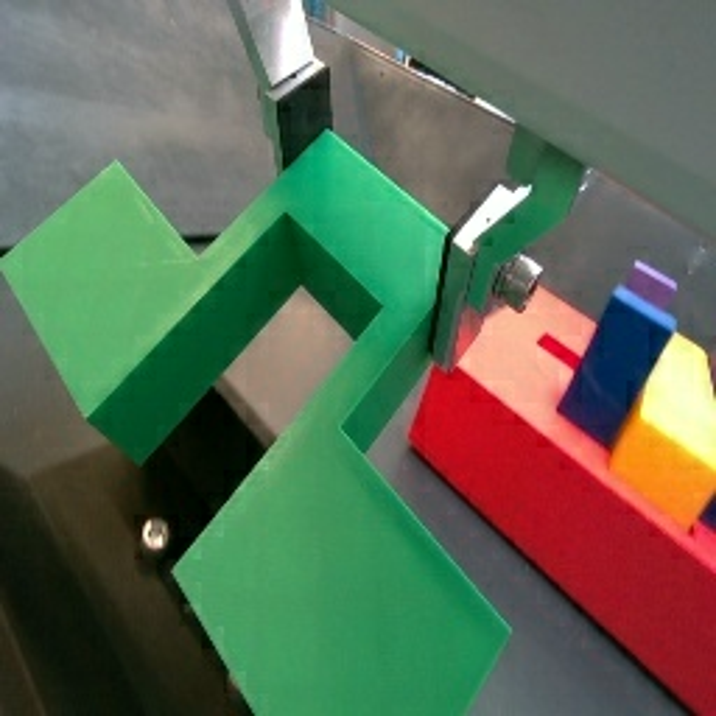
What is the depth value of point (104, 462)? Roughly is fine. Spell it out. eighteen centimetres
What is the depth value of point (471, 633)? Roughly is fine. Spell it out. nine centimetres
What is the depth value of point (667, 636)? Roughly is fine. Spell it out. twenty centimetres
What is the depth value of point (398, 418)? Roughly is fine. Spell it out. twenty-nine centimetres
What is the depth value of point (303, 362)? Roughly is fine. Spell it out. thirty centimetres
